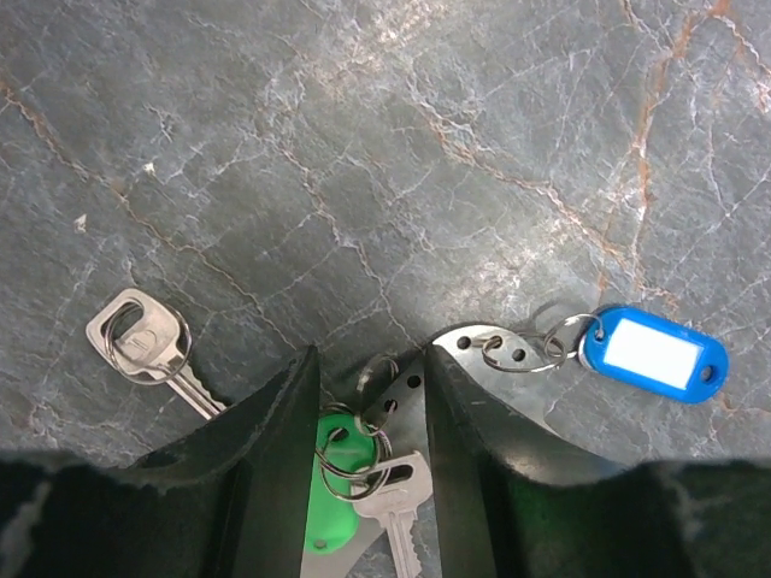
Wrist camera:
The key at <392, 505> stays where it is. Does the blue tag at <647, 352> need to be moved left or right to reach it?
Left.
Getting the green tag at <331, 523> to the blue tag at <647, 352> means moving it which way on screen, right or left?
Right.
Is the blue tag at <647, 352> more than 4 centimetres in width? (yes/no)
No.
To be placed on the key, does the blue tag at <647, 352> have to go down or up in the frame?
Down.
To get to the green tag at <331, 523>, what vertical direction in the photo does the blue tag at <647, 352> need to move in?
Down.
